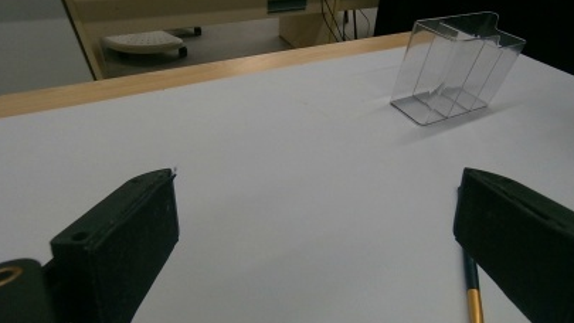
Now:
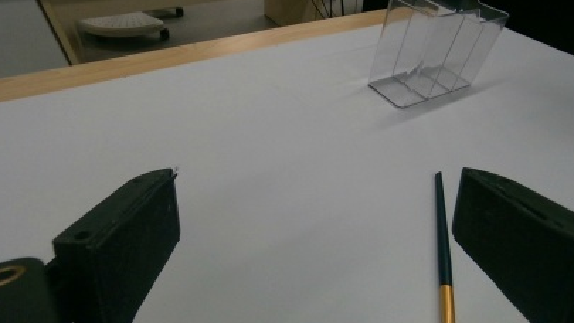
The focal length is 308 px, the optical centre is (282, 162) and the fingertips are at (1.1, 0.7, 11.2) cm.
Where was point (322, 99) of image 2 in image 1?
[347, 115]
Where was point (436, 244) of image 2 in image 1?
[461, 252]
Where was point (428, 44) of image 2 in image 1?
[449, 67]
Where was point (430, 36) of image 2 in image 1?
[451, 59]
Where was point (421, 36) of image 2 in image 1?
[442, 59]
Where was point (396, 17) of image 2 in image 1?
[418, 41]
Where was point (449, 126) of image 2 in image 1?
[469, 144]
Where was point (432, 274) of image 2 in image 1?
[459, 279]
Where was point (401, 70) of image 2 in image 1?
[422, 90]
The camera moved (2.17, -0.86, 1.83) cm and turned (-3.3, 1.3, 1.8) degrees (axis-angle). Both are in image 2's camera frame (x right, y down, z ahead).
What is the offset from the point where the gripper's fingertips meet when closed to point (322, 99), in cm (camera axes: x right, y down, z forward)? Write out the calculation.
In image 1: (347, 115)
Lens distortion: small
With the camera's turn undone = (347, 115) rotated by (3.3, -1.3, -1.8) degrees = (339, 95)
Shift in x = 339 - 322 = 17 px
Pixels from centre = 339 - 282 = 57 px
Depth = (focal length * move right - pixels from centre * move ahead) / shift = (308 * 2.17 - 57 * 1.83) / 17 = (668.36 - 104.31) / 17 = 564.05 / 17 = 33.2 cm
Right of the camera = (x - centre x) * depth / focal length = (322 - 282) * 33.2 / 308 = 4.3 cm
Down from the camera = (y - centre y) * depth / focal length = (99 - 162) * 33.2 / 308 = -6.8 cm
From the fingertips = (right, down, depth) - fingertips = (4.3, -6.8, 33.2) - (1.1, 0.7, 11.2) = (3.2, -7.5, 22.0) cm
Would the fingertips close on that exact spot? no
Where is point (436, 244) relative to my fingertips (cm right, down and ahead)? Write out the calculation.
In image 1: (461, 252)
Lens distortion: small
With the camera's turn undone = (461, 252) rotated by (3.3, -1.3, -1.8) degrees = (452, 227)
Shift in y = 227 - 244 = -17 px
Pixels from centre = 227 - 162 = 65 px
Depth = (focal length * move down - pixels from centre * move ahead) / shift = (308 * (-0.86) - 65 * 1.83) / (-17) = (-264.88 - 118.95) / (-17) = -383.83 / (-17) = 22.6 cm
Right of the camera ~ 11.5 cm
Down from the camera ~ 6.1 cm
From the fingertips = (right, down, depth) - fingertips = (11.5, 6.1, 22.6) - (1.1, 0.7, 11.2) = (10.4, 5.4, 11.4) cm
Would the fingertips close on that exact spot? no
